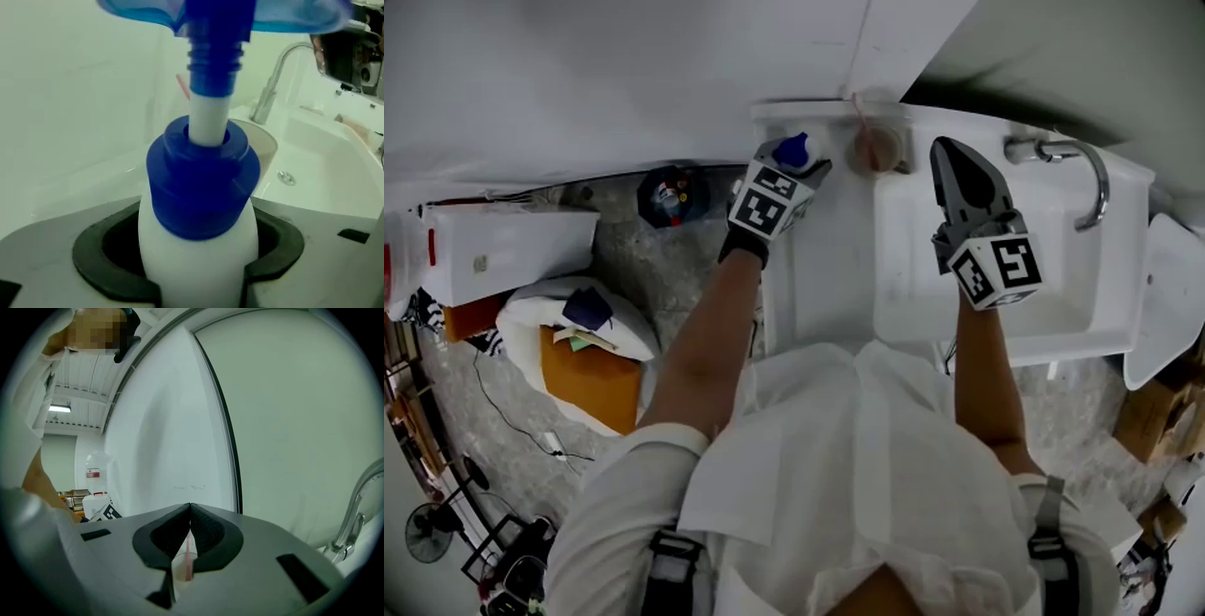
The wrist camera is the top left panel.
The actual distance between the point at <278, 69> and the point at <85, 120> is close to 546 millimetres.
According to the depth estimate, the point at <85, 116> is 290 millimetres from the camera.
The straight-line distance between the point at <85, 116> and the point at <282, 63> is 550 millimetres.
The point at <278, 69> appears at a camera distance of 344 millimetres.
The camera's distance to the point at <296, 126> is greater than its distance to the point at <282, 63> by 292 millimetres.
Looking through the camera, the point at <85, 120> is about 295 millimetres away.
